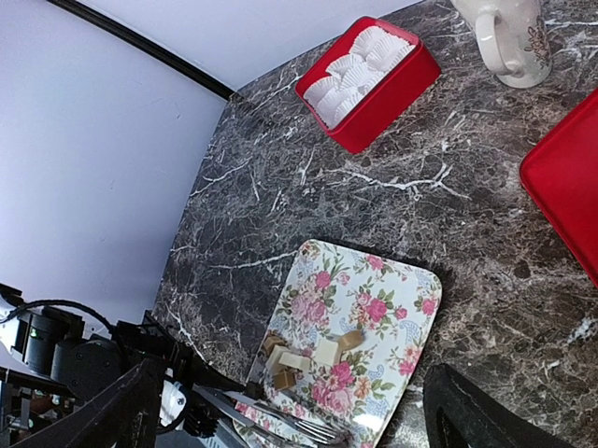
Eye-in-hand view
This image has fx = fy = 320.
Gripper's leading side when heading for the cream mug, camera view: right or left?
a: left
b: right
b
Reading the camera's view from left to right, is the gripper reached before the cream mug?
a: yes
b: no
a
